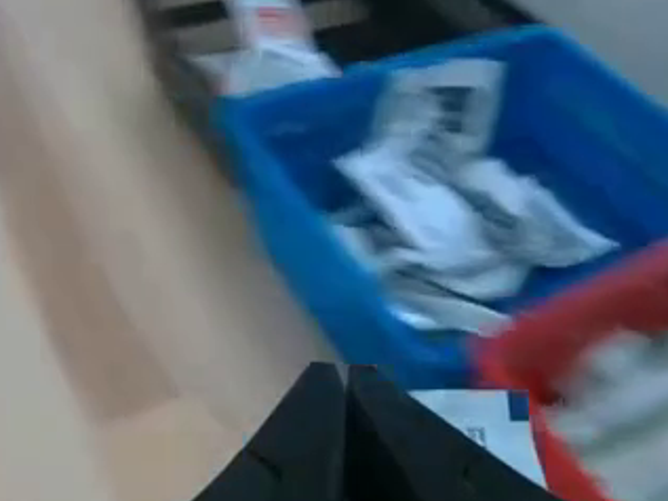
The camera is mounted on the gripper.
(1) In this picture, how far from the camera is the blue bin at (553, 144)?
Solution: about 11.5 inches
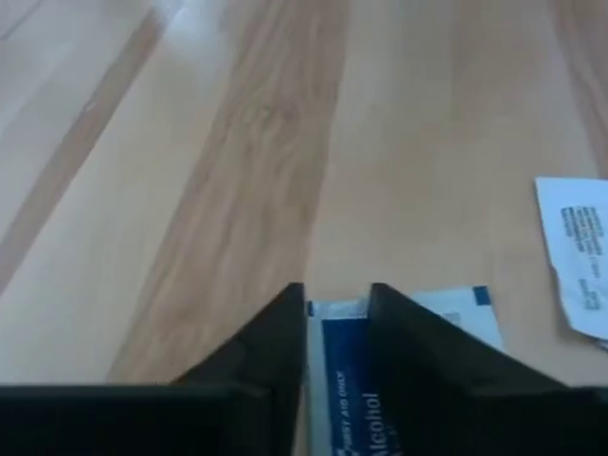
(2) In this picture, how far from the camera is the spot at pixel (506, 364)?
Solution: about 2.5 inches
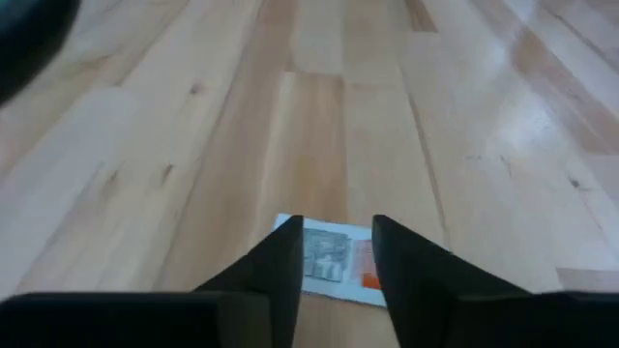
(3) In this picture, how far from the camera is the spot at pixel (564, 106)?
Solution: about 8.2 inches
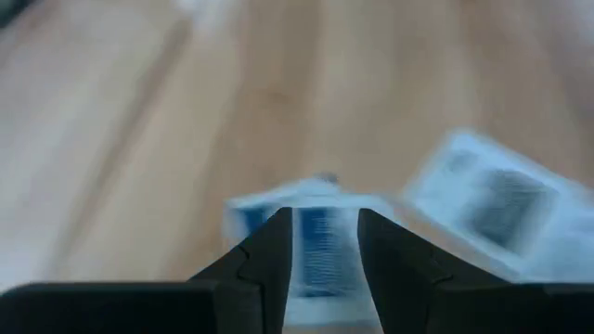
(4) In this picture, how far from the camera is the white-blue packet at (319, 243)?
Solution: about 5.0 inches
